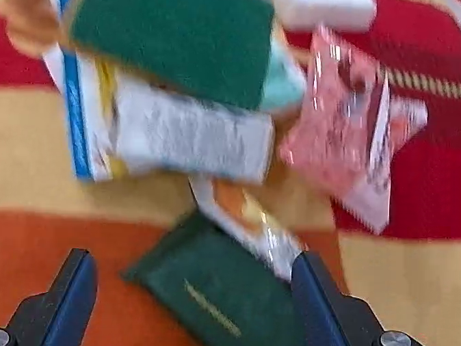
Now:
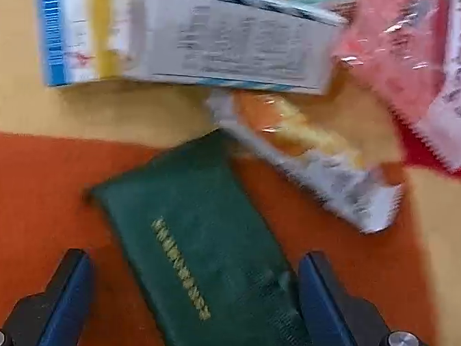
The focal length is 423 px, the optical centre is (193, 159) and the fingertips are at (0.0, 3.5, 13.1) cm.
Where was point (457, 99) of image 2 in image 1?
[376, 178]
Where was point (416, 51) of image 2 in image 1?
[348, 141]
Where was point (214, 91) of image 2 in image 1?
[197, 183]
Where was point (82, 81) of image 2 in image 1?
[104, 177]
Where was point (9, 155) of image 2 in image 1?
[49, 229]
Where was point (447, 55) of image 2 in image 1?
[373, 142]
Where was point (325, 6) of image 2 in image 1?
[265, 118]
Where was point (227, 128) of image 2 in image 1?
[206, 211]
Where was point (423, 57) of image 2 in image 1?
[353, 146]
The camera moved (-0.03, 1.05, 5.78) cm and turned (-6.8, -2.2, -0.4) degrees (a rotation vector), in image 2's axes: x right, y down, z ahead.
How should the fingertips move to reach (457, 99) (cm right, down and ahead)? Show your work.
In image 1: (376, 178)
Lens distortion: too large to triangulate
Depth ≈ 14.0 cm
Right of the camera ≈ 10.3 cm
Down from the camera ≈ -2.3 cm
Offset = (right, down, depth) - fingertips = (10.3, -2.3, 14.0) - (0.0, 3.5, 13.1) = (10.3, -5.8, 0.9) cm
Is that point where the fingertips would close? no
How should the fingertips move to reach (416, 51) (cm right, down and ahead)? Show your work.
In image 1: (348, 141)
Lens distortion: too large to triangulate
Depth ≈ 14.1 cm
Right of the camera ≈ 8.5 cm
Down from the camera ≈ -4.1 cm
Offset = (right, down, depth) - fingertips = (8.5, -4.1, 14.1) - (0.0, 3.5, 13.1) = (8.5, -7.6, 1.0) cm
Is that point where the fingertips would close? no
